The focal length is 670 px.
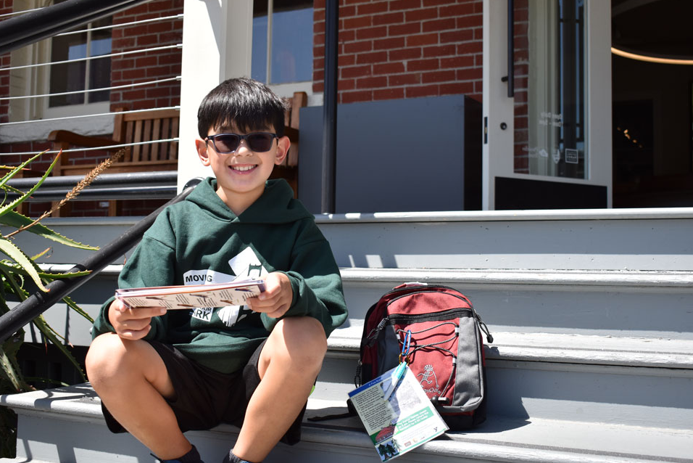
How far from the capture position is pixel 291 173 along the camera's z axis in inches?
157

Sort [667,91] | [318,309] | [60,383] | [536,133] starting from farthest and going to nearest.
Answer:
[667,91] → [536,133] → [60,383] → [318,309]

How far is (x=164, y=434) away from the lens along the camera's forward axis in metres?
1.49

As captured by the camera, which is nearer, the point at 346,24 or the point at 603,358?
the point at 603,358

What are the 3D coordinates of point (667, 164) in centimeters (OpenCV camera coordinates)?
(440, -92, 919)

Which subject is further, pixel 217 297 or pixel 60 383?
pixel 60 383

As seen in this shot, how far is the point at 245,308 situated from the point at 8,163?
459 cm

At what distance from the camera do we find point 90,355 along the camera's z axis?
146cm

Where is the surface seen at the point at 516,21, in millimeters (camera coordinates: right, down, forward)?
(1011, -1248, 3965)

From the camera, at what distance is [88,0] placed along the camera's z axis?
1.92 metres

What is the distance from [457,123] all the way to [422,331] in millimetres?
2050

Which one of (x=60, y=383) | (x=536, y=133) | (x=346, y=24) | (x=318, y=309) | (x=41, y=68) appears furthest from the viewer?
(x=41, y=68)

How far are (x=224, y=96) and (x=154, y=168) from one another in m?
2.75

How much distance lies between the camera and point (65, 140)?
4275 mm

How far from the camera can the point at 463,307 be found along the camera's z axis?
174 cm

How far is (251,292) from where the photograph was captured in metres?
1.25

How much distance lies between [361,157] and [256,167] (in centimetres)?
213

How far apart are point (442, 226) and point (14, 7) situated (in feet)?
16.9

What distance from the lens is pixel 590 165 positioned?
3.68m

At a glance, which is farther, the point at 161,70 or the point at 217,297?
the point at 161,70

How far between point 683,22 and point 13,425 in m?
9.19

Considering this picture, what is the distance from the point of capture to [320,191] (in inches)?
151

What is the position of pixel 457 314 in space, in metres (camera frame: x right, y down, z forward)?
(0.29, 0.21, 1.73)
